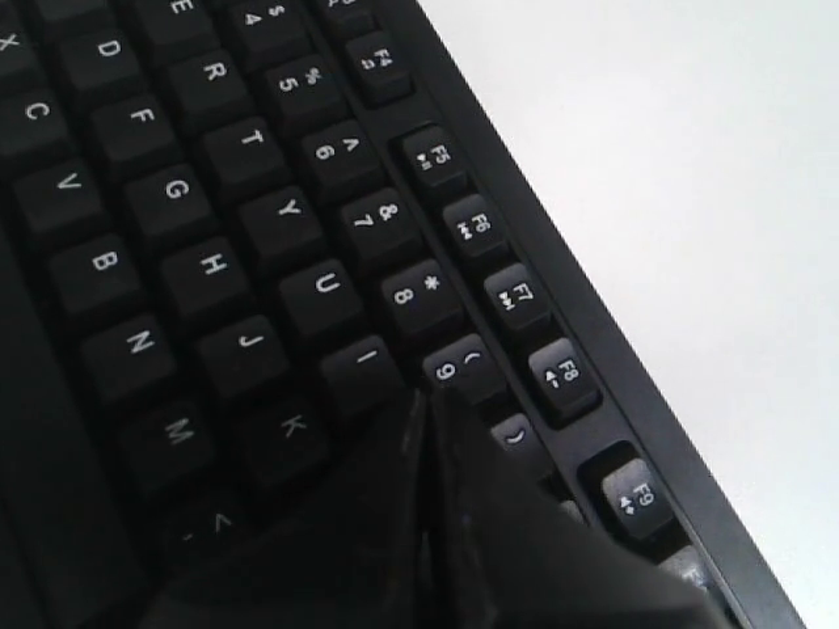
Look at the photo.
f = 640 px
- How far should you strafe to line up with the keyboard near (272,223)?
[A] left: 0.03 m [B] right: 0.03 m
- [A]
- How far does the TCP still need to travel forward to reach the level of the keyboard near (272,223)?
[A] 0.02 m [B] 0.03 m
- [B]
- in gripper-cam coordinates, is the keyboard near (272,223) an up move or a down move?
[A] down [B] up
- [B]
